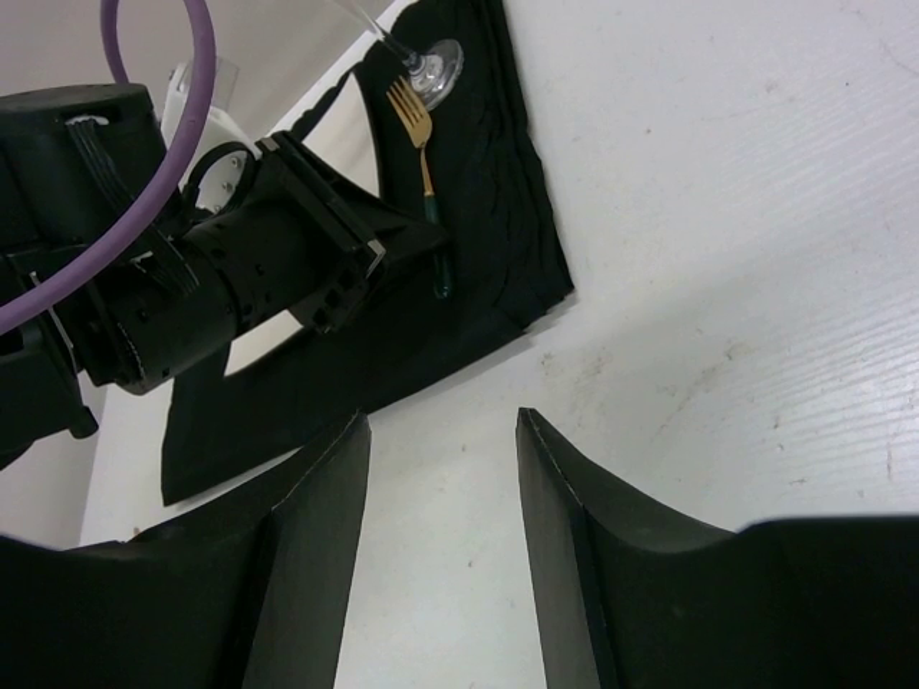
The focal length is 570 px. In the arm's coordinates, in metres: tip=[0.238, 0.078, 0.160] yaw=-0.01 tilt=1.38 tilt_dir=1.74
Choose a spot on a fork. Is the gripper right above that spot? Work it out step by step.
Fork: pixel (407, 104)
Going straight down, the gripper lands at: (673, 494)
Offset right in the image ≈ -0.152 m
Offset up in the image ≈ 0.322 m
Image right, in the arm's axes = (cos(yaw), sin(yaw)) = (cos(-0.01), sin(-0.01)) = (1.000, -0.010)
Image up, in the arm's axes = (-sin(yaw), cos(yaw)) = (0.010, 1.000)
Move = offset right · image right + offset up · image up = -0.152 · (1.000, -0.010) + 0.322 · (0.010, 1.000) = (-0.149, 0.324) m
Goal = tip + move = (0.238, 0.078) + (-0.149, 0.324) = (0.089, 0.402) m
Distance to move = √((-0.149)² + 0.324²) = 0.357 m
Lined up (within 0.02 m)? 0.357 ≥ 0.02, so no
